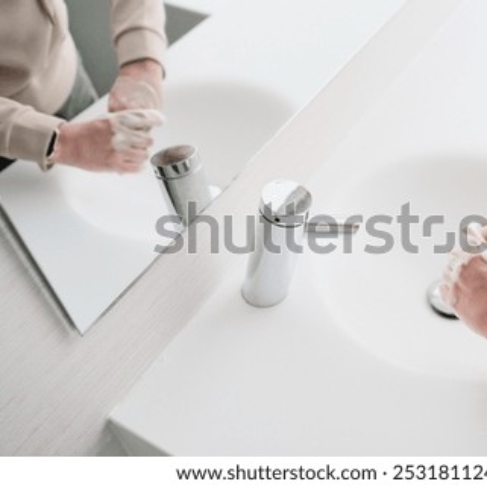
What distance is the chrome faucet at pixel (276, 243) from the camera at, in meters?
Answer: 0.914 m or so.
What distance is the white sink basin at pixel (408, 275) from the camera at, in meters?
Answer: 1.176 m or so.
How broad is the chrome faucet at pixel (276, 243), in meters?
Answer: 0.053 m wide.
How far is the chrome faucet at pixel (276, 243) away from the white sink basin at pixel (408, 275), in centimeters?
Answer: About 31.2 cm apart.
